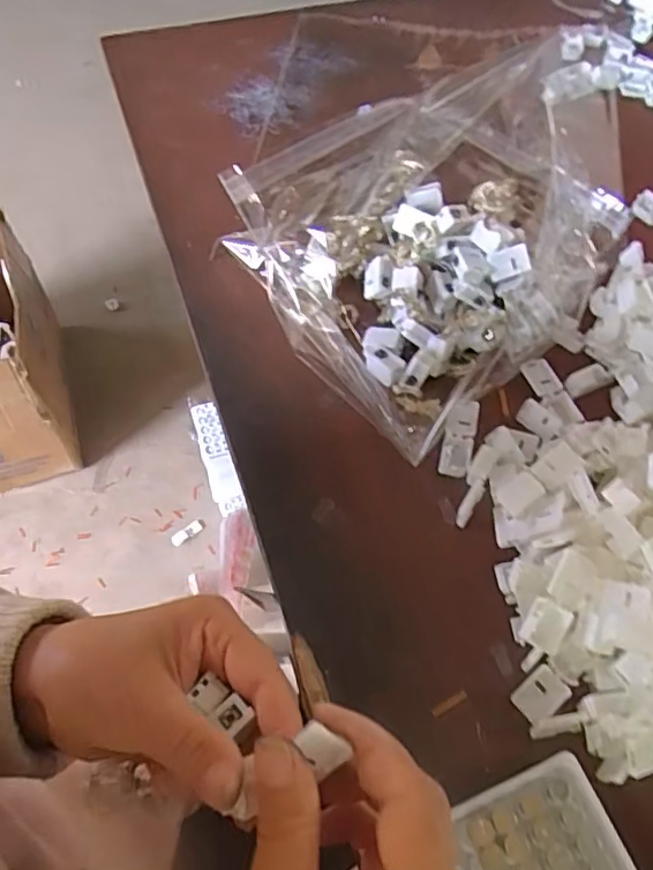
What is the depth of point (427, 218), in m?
0.350
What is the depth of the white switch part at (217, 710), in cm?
26.5
